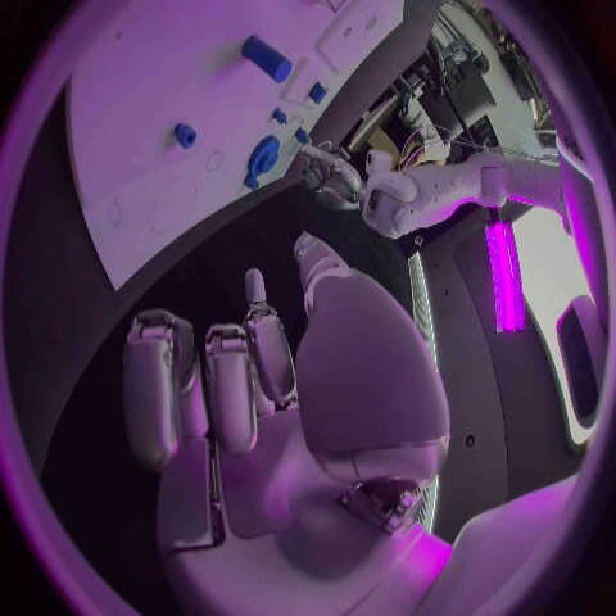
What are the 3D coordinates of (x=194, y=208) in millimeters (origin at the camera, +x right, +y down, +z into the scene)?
(-142, -104, 184)

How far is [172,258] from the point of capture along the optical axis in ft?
0.73

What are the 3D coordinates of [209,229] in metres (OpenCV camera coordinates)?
(-0.173, -0.117, 0.279)

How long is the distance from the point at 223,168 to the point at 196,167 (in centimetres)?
5.1

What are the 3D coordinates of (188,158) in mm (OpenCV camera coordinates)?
(-110, -114, 118)

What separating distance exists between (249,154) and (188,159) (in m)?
0.11

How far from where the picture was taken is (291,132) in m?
0.25

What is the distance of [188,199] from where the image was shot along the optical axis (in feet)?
0.53

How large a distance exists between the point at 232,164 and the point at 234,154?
1.6cm

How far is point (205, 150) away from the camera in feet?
0.43

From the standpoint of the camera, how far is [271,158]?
230 millimetres

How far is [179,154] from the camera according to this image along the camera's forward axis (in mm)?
102

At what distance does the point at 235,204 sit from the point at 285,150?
0.428ft

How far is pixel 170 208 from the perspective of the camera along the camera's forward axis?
0.14 metres

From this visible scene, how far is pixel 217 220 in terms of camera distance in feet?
0.92

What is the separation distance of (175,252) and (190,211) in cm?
7.3

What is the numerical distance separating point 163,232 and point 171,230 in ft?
0.04

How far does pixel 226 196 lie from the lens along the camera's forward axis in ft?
0.78
